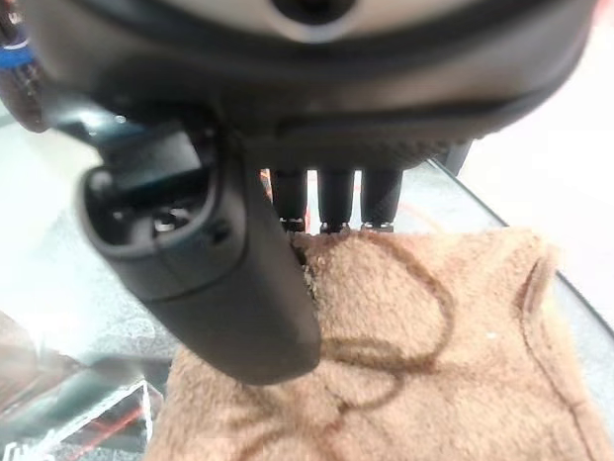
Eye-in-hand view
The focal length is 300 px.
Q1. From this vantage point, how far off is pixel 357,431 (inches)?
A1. Pixel 357,431 sits about 3.5 in away.

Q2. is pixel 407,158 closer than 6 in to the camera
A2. yes

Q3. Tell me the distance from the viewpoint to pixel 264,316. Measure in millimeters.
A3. It's 65 mm away.

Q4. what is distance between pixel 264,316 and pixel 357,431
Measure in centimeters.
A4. Best guess: 5.6 cm.

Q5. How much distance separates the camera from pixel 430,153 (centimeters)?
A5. That's 7.0 cm.

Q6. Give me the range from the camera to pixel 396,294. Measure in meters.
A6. 0.107 m from the camera.

